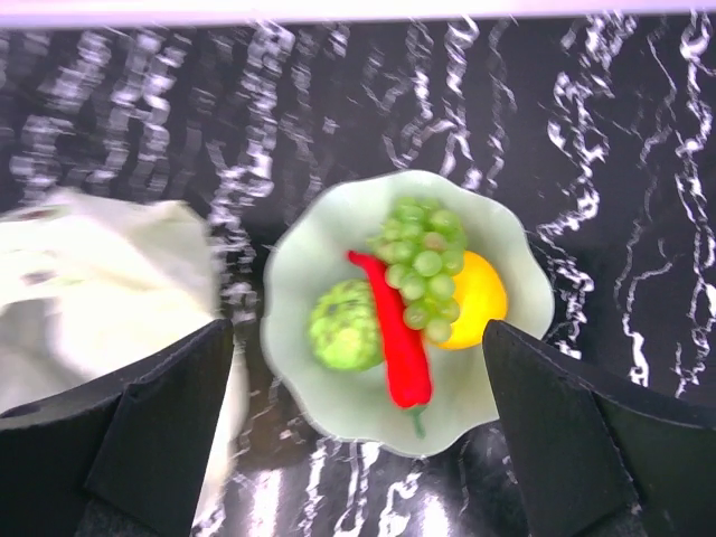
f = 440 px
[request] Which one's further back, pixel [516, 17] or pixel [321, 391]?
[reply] pixel [516, 17]
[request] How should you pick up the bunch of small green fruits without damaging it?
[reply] Close your gripper gently around the bunch and lift it slowly, so that none of the fruits are squashed or pulled off.
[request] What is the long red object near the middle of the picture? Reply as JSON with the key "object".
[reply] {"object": "red chili pepper"}
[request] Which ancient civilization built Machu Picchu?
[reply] The Inca
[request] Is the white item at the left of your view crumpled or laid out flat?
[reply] It is crumpled.
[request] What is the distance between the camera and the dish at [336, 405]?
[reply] 35.3 cm
